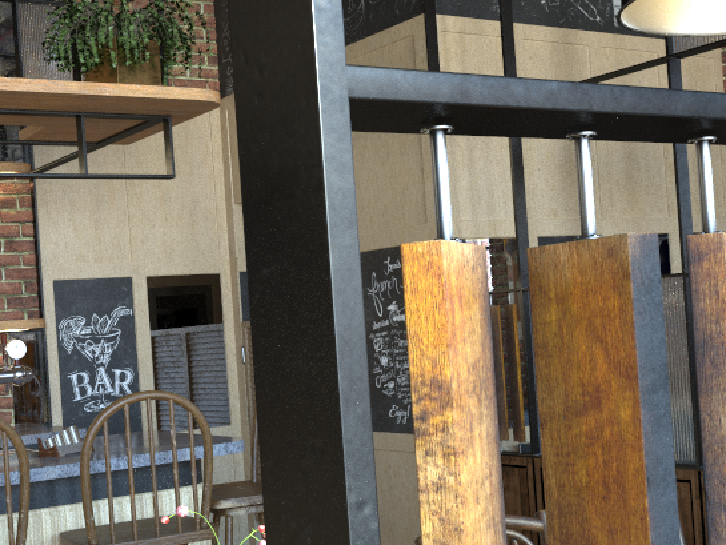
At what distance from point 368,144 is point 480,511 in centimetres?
458

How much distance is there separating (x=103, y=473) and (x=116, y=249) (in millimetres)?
1979

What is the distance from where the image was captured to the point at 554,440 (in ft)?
1.53

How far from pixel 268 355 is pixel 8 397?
5129mm

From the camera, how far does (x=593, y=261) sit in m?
0.44

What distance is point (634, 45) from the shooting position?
5278 mm

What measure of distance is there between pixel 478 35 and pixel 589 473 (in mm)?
4446

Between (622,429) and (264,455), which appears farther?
(622,429)

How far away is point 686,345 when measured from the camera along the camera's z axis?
12.0ft

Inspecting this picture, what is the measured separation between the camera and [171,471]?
394 cm

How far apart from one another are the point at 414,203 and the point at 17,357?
5.54 ft

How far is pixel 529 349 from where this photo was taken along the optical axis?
4.20 meters

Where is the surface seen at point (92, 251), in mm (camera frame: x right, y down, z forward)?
(-1279, -100, 5521)

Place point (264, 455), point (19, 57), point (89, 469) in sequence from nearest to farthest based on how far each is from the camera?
point (264, 455), point (89, 469), point (19, 57)

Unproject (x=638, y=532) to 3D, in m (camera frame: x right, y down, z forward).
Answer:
(0.10, 0.09, 0.43)

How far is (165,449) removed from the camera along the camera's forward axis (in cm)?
383

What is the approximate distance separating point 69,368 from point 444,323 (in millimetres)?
5234

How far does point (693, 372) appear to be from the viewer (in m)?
3.60

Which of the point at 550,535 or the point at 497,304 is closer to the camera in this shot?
the point at 550,535

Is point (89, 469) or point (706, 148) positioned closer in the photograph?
point (706, 148)

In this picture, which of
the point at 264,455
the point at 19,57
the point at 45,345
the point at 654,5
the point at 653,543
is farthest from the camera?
the point at 45,345

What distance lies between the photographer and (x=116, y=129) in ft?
14.4

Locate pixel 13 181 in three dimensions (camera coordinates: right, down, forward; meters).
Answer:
(-1.60, -0.41, 5.34)
